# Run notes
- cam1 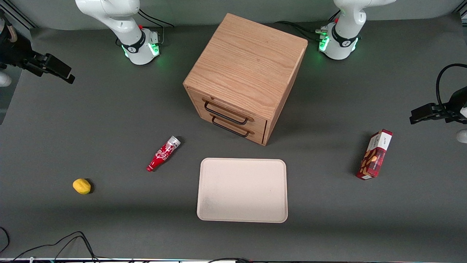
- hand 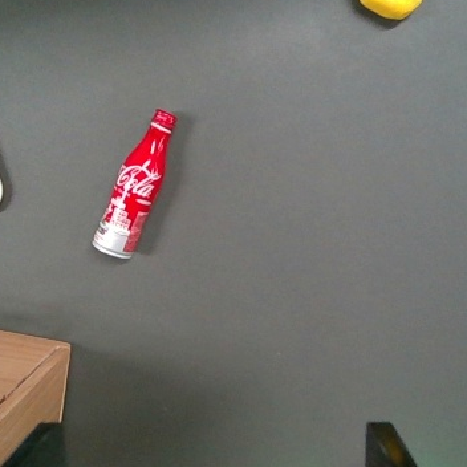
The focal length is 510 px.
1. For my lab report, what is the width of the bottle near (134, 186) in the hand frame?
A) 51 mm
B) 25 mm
A) 51 mm
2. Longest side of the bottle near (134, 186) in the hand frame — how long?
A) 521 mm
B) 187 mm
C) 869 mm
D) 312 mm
B) 187 mm
